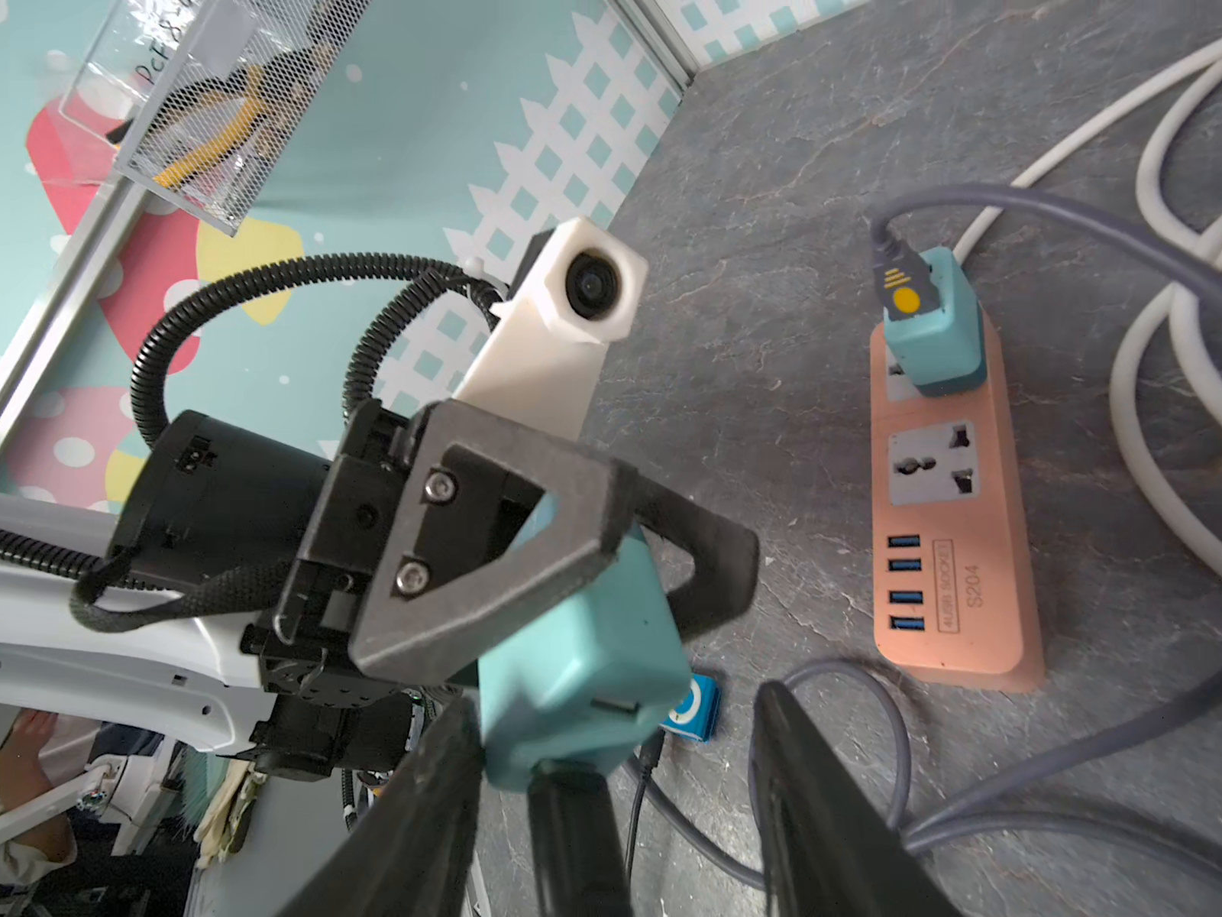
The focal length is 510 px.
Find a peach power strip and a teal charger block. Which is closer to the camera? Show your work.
Peach power strip: at (954, 575), depth ≈ 19.7 cm
Teal charger block: at (583, 682), depth ≈ 8.6 cm
Compare the depths: 8.6 < 19.7
Closer to the camera: teal charger block
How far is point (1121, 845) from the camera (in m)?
0.154
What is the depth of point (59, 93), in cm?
46.9
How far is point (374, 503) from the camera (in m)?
0.137
